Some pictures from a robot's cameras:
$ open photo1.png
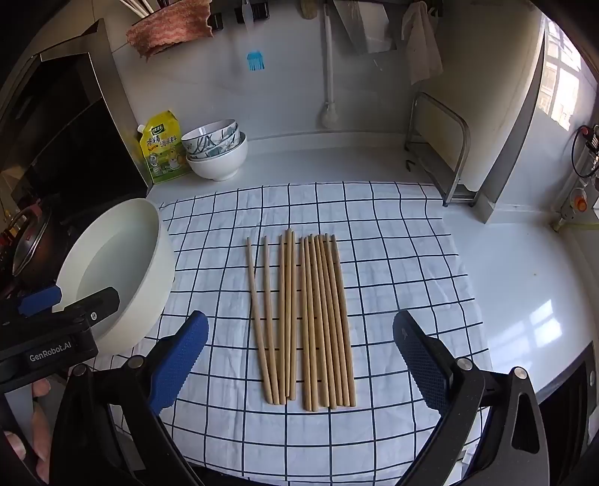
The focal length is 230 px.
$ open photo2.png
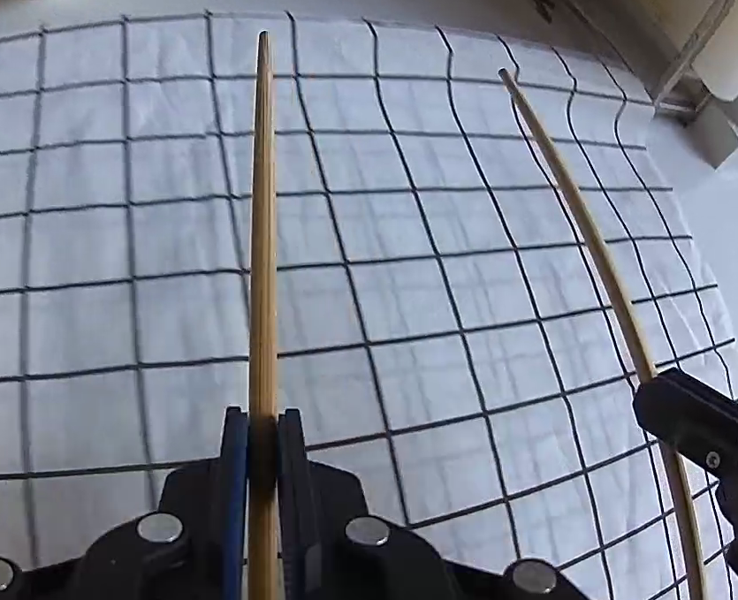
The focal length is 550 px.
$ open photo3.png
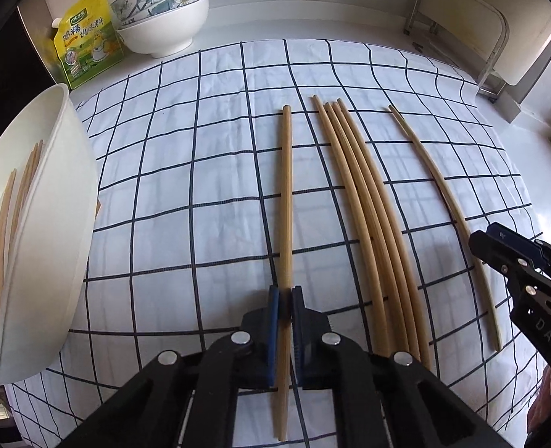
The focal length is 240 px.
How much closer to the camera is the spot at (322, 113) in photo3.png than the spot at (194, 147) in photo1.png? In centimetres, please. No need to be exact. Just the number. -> 19
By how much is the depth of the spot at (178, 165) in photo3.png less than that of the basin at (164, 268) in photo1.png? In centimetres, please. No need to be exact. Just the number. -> 12
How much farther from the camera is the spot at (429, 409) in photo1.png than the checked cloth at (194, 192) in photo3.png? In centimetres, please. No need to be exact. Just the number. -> 4
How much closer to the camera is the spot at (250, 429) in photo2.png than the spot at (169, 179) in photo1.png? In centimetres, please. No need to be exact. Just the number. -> 40
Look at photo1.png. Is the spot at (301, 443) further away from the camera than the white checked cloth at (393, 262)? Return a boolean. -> False
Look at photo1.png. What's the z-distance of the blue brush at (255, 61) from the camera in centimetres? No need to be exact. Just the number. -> 30
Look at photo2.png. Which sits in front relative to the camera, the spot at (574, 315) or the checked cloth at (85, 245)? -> checked cloth at (85, 245)
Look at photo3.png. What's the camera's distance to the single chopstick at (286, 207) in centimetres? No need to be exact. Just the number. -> 15
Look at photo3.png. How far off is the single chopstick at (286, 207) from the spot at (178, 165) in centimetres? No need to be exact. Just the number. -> 9
